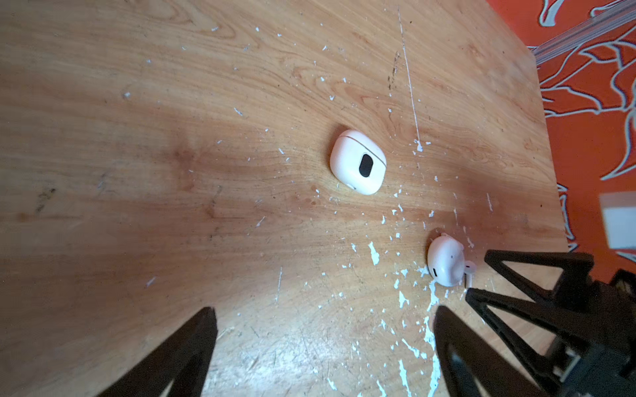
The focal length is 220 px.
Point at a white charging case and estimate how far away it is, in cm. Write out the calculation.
Pixel: (358, 160)
Edge pixels: (334, 144), (383, 179)
Span in pixels = √((383 - 334)² + (179 - 144)²) = 60 px
Physical span ≈ 5.2 cm
Depth = focal length · physical span / span in pixels = 220 · 5.2 / 60 = 19.1 cm
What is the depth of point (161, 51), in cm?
14.2
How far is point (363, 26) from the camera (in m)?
0.25
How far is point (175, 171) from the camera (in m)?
0.14
